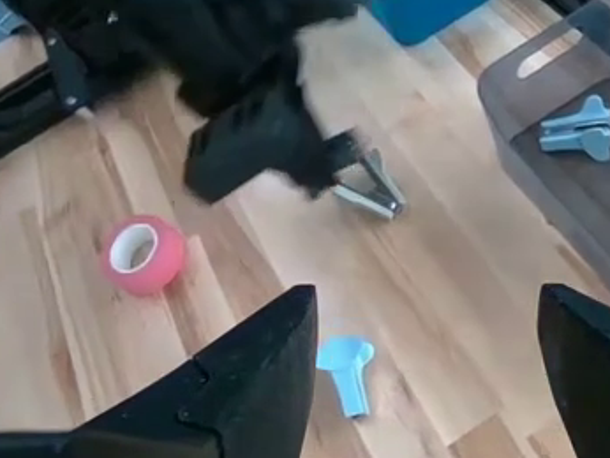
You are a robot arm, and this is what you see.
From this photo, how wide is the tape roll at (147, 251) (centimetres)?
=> 6.2 centimetres.
